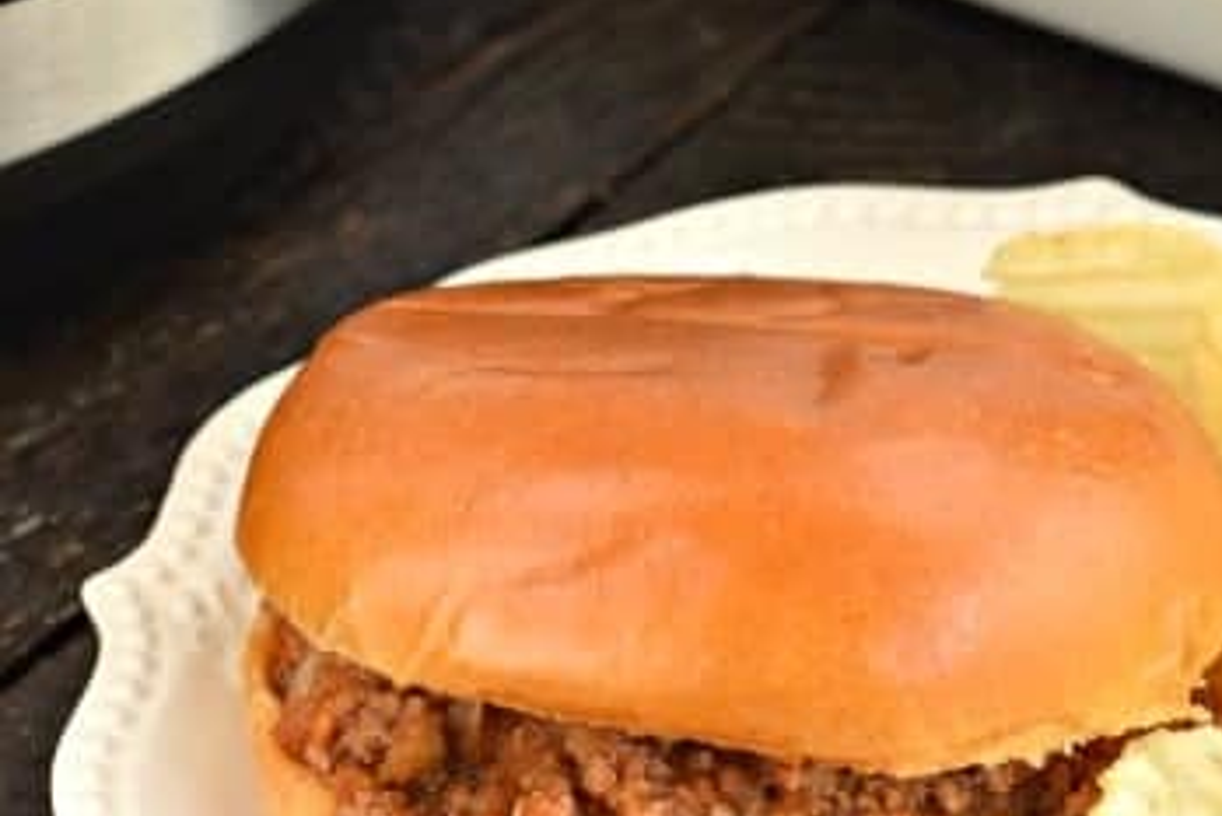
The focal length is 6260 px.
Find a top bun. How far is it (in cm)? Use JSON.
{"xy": [751, 516], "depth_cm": 67.4}
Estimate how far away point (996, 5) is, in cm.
87.4
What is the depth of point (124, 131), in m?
0.773
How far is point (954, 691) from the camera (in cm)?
66.7
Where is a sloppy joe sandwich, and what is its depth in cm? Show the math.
Location: (723, 691)
Edges: (260, 621), (1185, 712)
Apparent size = √((1185 − 260)² + (712 − 621)²) = 929 px
True size ≈ 10.0 cm
Distance from the camera = focal length × true size ÷ apparent size = 6260 × 10.0 ÷ 929 = 67.4 cm
